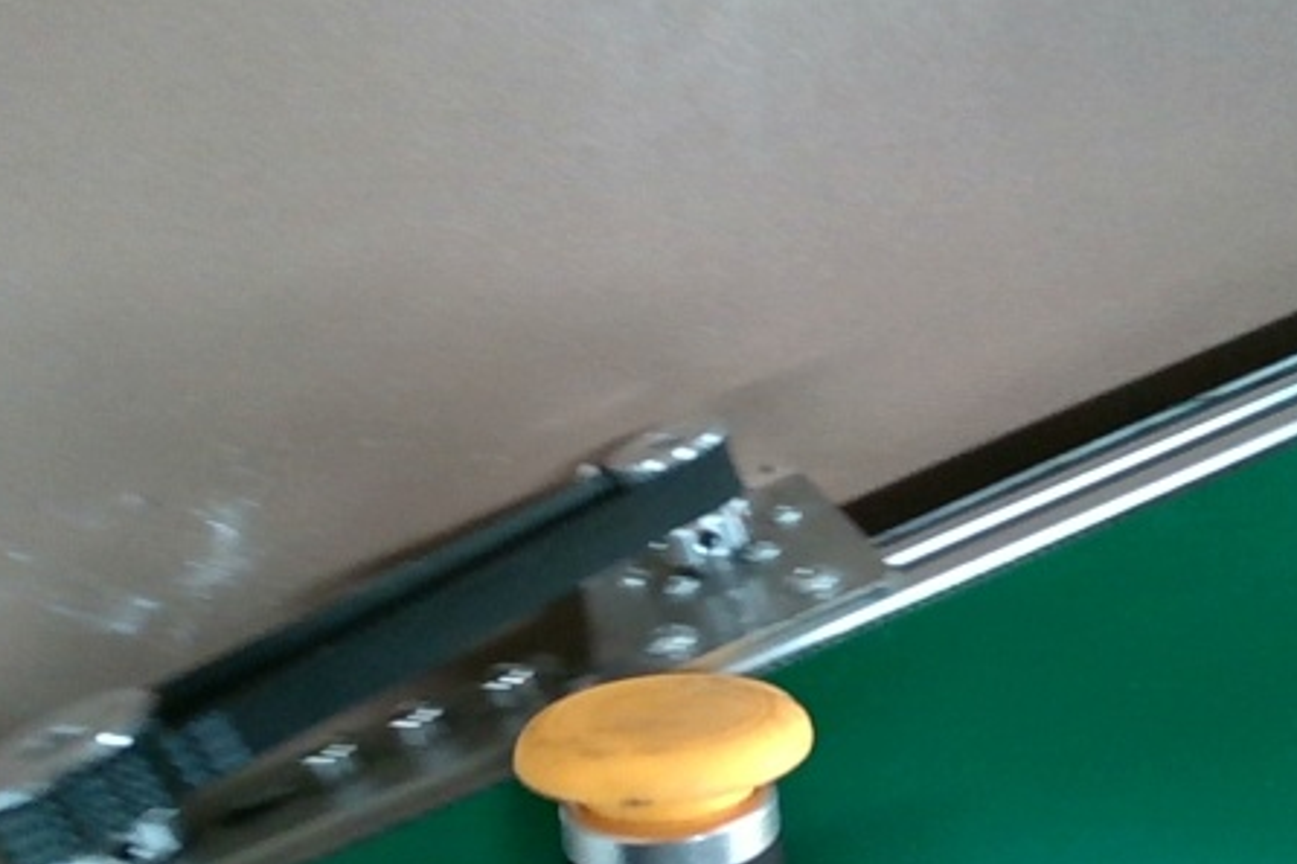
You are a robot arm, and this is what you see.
How long is the yellow-orange cap at 658,754?
1.5 inches

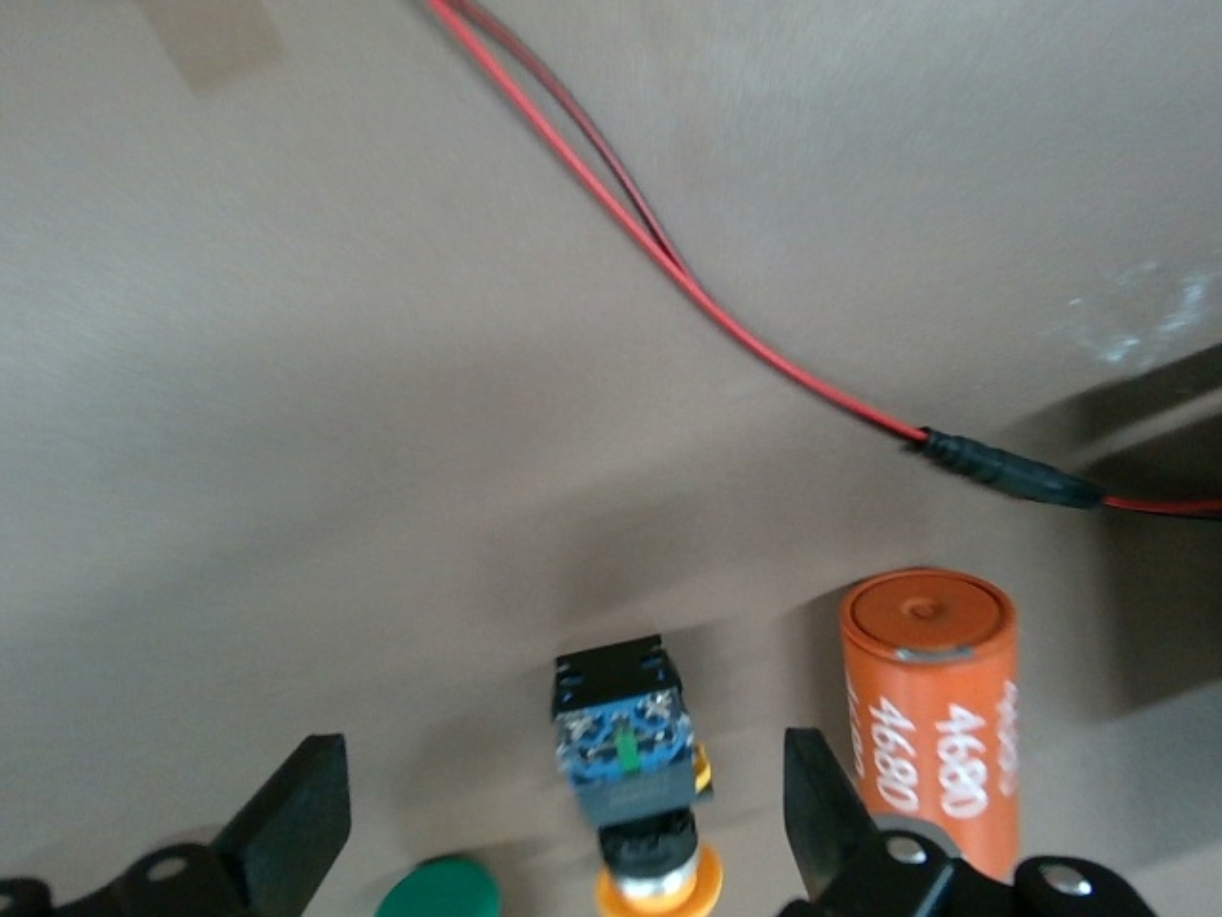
How long is the orange cylinder?
2.7 inches

